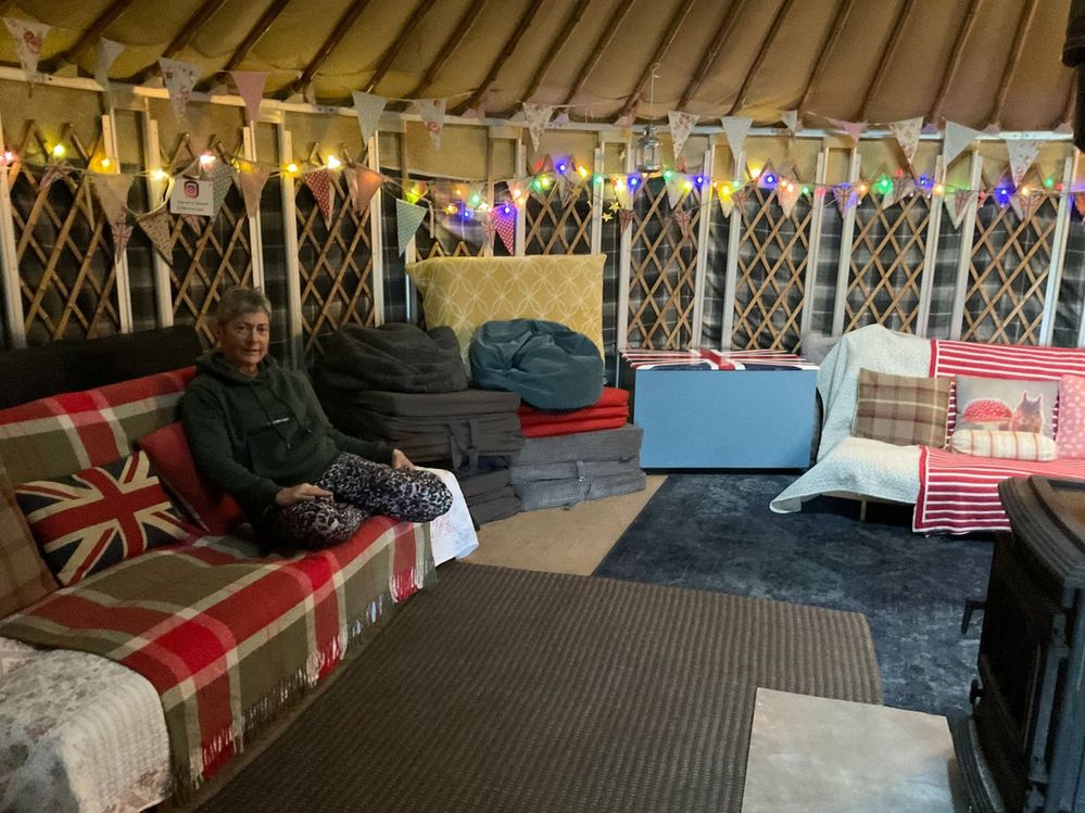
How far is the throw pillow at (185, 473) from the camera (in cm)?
239.1
